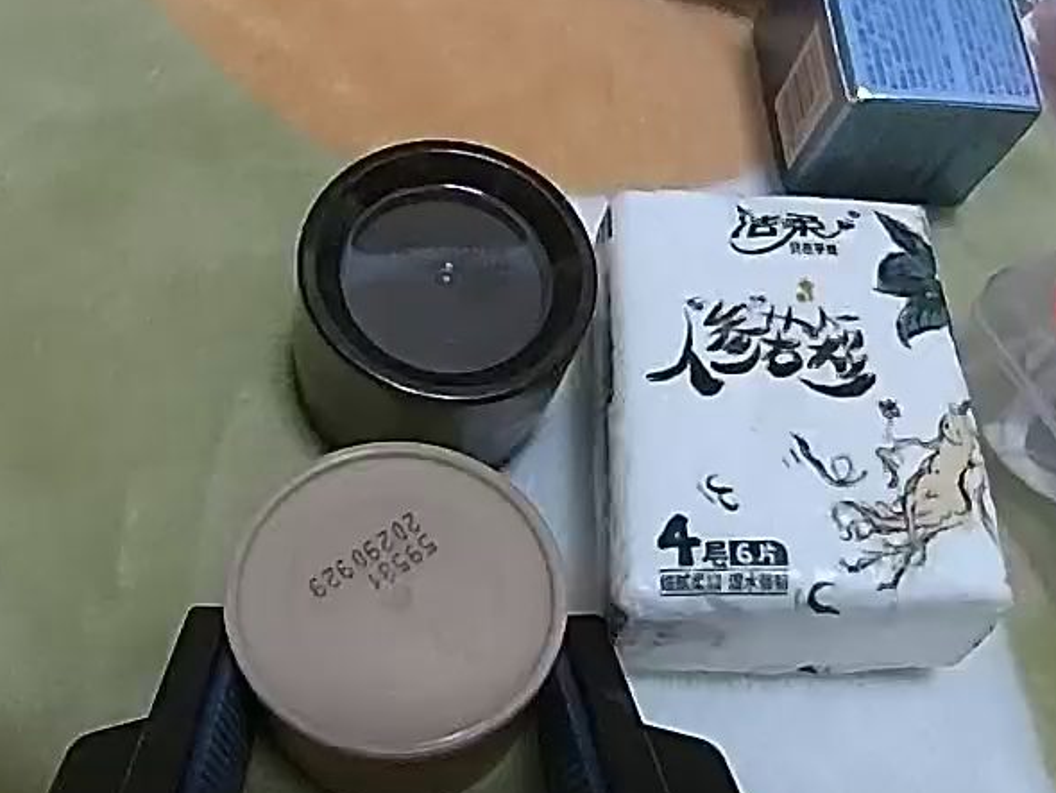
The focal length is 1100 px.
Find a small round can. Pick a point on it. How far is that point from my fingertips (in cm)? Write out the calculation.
Where the fingertips would meet: pixel (396, 651), depth ≈ 13.1 cm
Small round can: pixel (441, 260), depth ≈ 13.0 cm
Ahead = object depth - fingertip depth = 13.0 - 13.1 = -0.1 cm
Right of the fingertips ≈ 0.5 cm
Down from the fingertips ≈ -4.7 cm
Total distance = sqrt(ahead^2 + right^2 + down^2) = sqrt((-0.1)^2 + 0.5^2 + (-4.7)^2) = 4.7 cm
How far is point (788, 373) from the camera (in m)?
0.124
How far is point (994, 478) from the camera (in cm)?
14.0
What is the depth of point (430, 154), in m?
0.133
